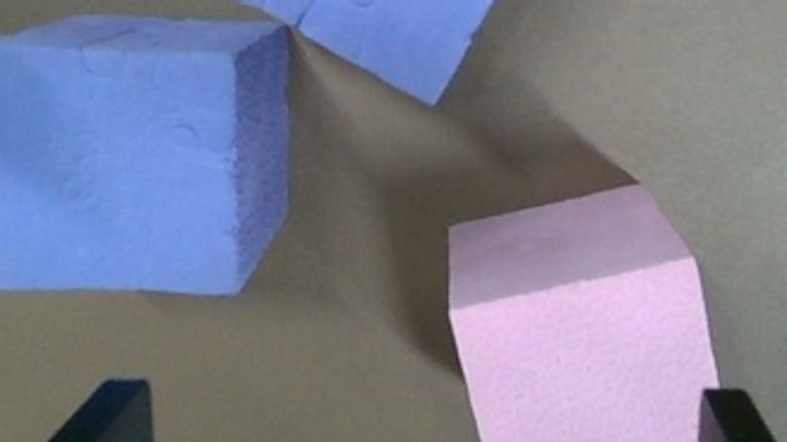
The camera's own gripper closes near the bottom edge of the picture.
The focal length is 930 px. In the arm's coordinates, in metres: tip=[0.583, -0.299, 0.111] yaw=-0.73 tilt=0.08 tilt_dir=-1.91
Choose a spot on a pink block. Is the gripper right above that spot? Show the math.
Pink block: pixel (579, 351)
Going straight down, the gripper lands at: (436, 261)
Offset right in the picture ≈ 0.034 m
Offset up in the picture ≈ -0.011 m
Picture right, in the arm's axes = (cos(yaw), sin(yaw)) = (cos(-0.73), sin(-0.73)) = (0.745, -0.667)
Picture up, in the arm's axes = (-sin(yaw), cos(yaw)) = (0.667, 0.745)
Move = offset right × picture right + offset up × picture up = 0.034 × (0.745, -0.667) + (-0.011) × (0.667, 0.745) = (0.018, -0.031) m
Goal = tip + move = (0.583, -0.299) + (0.018, -0.031) = (0.601, -0.330) m
Distance to move = √(0.018² + (-0.031)²) = 0.036 m
Lined up (within 0.02 m)? 0.036 ≥ 0.02, so no
